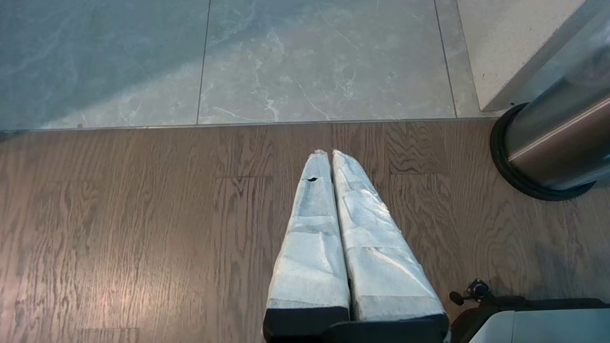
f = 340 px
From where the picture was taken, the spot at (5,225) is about 71.4 cm away.
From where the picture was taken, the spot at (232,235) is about 70.6 cm away.
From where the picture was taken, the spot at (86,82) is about 83.9 cm away.
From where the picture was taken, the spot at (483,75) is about 78.1 cm away.
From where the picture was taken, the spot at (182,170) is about 75.5 cm away.
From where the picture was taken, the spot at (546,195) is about 71.2 cm away.
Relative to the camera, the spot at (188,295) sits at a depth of 66.5 cm.
